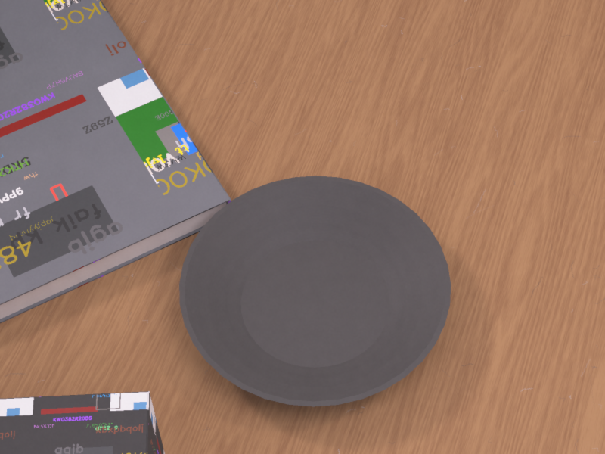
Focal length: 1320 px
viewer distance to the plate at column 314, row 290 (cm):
74
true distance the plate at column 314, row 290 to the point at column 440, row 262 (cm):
7
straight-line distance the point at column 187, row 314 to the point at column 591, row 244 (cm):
23
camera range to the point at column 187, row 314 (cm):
71
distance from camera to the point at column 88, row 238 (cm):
74
